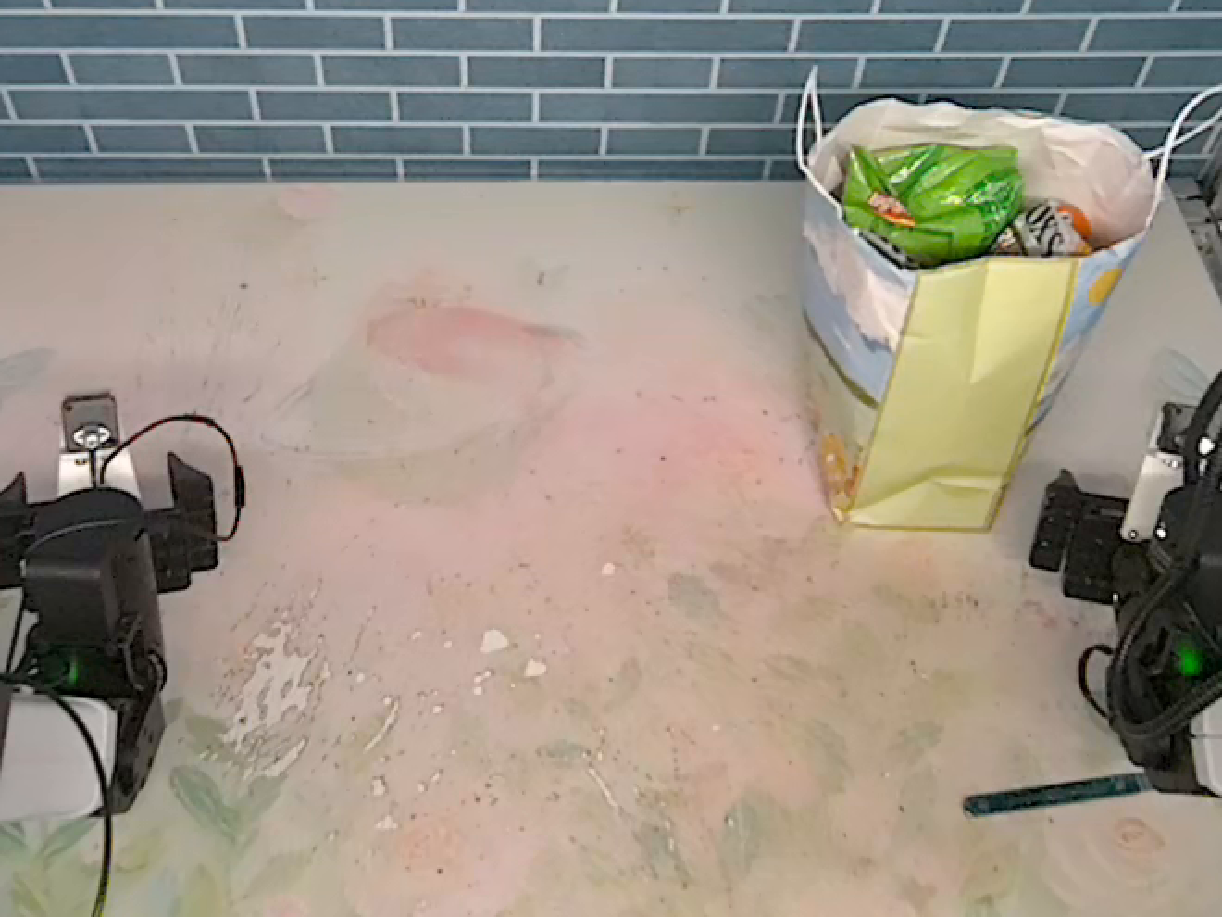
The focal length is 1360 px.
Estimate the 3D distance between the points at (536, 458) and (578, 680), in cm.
18.8
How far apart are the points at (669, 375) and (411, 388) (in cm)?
21.1
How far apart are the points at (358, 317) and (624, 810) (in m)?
0.467
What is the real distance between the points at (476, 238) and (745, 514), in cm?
36.4
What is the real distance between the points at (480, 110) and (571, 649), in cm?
50.2
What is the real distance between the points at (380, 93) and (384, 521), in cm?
39.8
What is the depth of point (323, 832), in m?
0.875
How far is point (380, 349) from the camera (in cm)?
113.8
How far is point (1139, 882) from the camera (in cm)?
85.5
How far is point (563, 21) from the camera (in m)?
1.148
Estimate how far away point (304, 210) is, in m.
1.239
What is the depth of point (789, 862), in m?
0.865
